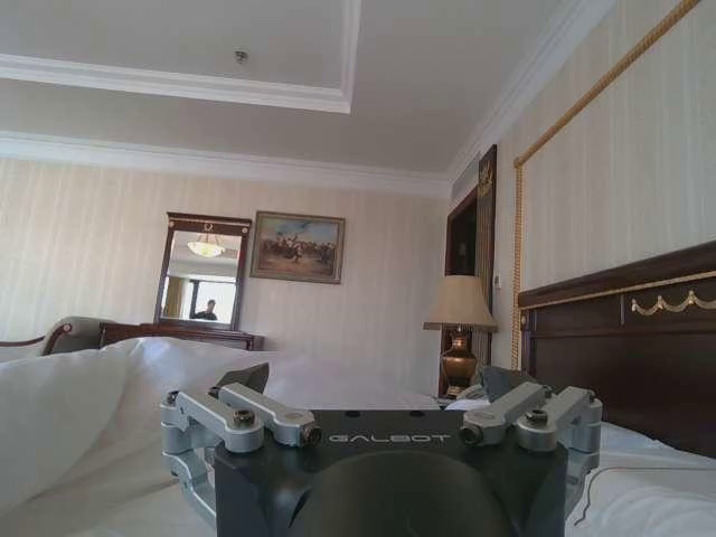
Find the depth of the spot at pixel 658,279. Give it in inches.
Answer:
about 49.6 in
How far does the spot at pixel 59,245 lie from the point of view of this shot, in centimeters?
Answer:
about 381.6 cm
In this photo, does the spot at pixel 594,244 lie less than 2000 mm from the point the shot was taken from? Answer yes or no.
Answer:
yes
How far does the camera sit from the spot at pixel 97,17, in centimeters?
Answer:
about 250.6 cm
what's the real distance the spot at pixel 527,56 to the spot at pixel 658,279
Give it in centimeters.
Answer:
about 164.4 cm
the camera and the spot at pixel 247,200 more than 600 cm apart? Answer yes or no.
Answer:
no
